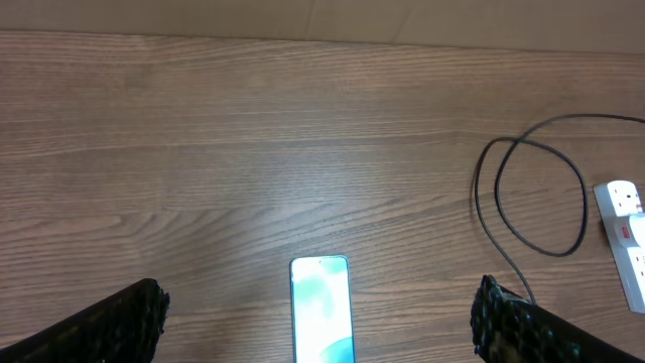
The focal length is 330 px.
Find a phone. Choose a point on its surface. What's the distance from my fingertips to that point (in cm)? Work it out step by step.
Where the fingertips would meet: pixel (319, 298), depth ~ 9.5 cm
Phone: pixel (320, 296), depth ~ 42.3 cm
Ahead = object depth - fingertip depth = 42.3 - 9.5 = 32.8 cm
Right of the fingertips ~ -0.2 cm
Down from the fingertips ~ 11.4 cm
Total distance = sqrt(ahead**2 + right**2 + down**2) = sqrt(32.8**2 + (-0.2)**2 + 11.4**2) = 34.7 cm
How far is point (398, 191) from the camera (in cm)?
48.5
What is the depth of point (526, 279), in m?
0.494
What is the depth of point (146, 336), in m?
0.088
